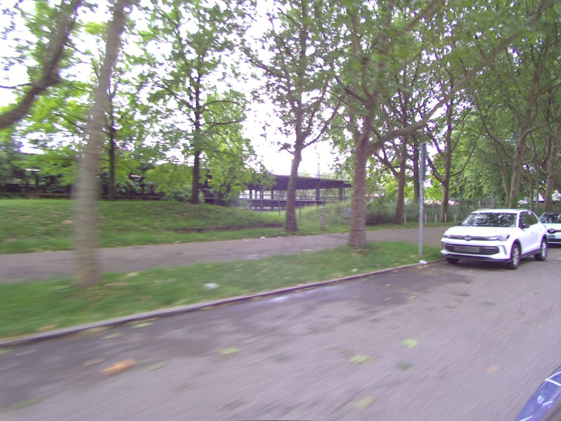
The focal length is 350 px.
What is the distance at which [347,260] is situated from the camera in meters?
9.74

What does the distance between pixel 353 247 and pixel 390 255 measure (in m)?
1.18

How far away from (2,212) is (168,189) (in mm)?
13554

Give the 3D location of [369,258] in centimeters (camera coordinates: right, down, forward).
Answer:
(256, 134, 1012)

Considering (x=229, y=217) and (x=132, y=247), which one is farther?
(x=229, y=217)

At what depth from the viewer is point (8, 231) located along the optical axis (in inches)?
473

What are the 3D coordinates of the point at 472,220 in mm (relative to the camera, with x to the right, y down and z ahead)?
(5992, 307, 10957)

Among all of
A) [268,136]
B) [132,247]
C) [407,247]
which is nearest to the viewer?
[132,247]

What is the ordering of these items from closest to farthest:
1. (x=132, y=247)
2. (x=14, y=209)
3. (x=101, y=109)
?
(x=101, y=109), (x=132, y=247), (x=14, y=209)

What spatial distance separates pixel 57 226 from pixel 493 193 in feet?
188

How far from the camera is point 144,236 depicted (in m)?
12.7

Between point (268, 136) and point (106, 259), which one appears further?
point (268, 136)

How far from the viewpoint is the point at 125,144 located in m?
31.6

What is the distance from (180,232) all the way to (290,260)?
794 centimetres

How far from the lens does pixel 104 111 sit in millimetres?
5510

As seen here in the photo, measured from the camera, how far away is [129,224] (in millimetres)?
15003

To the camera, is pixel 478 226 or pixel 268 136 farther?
pixel 268 136

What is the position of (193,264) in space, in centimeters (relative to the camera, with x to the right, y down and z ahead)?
(-212, 126, 850)

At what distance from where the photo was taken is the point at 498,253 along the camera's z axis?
921cm

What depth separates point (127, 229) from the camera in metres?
14.5

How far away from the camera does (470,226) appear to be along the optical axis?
403 inches

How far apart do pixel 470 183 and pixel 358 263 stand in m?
63.3

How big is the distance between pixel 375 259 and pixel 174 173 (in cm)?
1860
